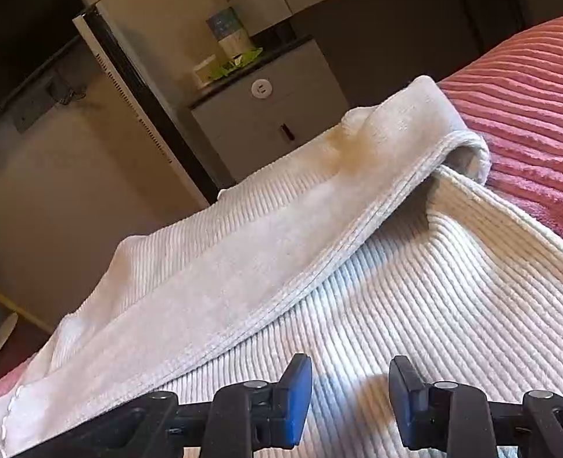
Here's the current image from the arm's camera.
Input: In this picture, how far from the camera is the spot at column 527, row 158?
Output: 0.195 m.
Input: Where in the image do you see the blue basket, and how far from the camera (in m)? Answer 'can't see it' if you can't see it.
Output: can't see it
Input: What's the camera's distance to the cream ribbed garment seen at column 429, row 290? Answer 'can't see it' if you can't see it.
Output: 0.167 m.
